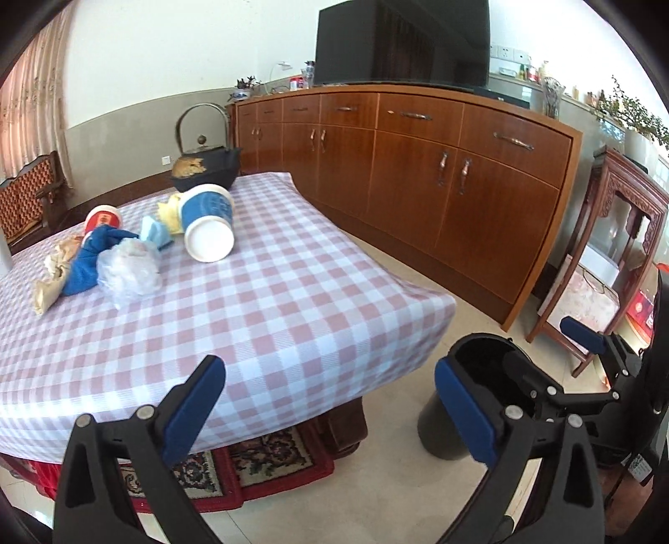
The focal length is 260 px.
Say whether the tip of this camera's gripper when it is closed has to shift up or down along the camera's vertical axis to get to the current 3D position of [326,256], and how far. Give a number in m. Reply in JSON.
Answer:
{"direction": "up", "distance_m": 0.065}

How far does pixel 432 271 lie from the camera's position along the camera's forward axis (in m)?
1.008

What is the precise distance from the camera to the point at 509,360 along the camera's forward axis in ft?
0.454

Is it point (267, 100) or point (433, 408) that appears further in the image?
point (267, 100)

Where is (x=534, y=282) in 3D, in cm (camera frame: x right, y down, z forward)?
(69.7, -0.9, 65.3)

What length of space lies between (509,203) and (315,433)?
84.9 centimetres

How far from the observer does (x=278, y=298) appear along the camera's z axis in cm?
21.6

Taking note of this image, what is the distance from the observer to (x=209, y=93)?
71.60 inches

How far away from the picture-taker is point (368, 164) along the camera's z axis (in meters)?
1.029

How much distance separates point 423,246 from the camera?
3.245 feet

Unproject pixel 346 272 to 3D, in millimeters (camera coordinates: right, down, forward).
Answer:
(19, -12, 247)

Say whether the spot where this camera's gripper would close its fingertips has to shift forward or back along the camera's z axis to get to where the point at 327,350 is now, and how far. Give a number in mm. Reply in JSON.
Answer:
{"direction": "forward", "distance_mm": 55}

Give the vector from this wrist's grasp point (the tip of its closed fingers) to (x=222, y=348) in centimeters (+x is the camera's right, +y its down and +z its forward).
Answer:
(-7.5, 1.1, 3.9)

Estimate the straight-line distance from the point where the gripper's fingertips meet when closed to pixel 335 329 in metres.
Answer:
0.061

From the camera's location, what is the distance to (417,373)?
668 mm

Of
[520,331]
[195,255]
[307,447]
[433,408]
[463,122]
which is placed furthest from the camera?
[520,331]

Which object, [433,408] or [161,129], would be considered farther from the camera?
[161,129]

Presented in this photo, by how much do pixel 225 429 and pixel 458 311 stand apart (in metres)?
0.914

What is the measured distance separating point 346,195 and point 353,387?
1129mm

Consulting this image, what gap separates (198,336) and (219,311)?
0.031 metres

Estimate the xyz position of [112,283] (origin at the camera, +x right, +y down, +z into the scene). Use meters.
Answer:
(-0.201, -0.002, 0.178)

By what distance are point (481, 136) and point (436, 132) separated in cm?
17.3

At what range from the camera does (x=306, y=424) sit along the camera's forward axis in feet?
1.484

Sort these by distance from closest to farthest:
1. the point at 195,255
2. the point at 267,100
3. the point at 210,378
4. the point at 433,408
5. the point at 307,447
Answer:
the point at 210,378
the point at 195,255
the point at 307,447
the point at 433,408
the point at 267,100

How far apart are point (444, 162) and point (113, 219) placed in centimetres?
94.8

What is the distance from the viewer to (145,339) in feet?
0.554

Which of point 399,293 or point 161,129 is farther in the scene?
point 161,129
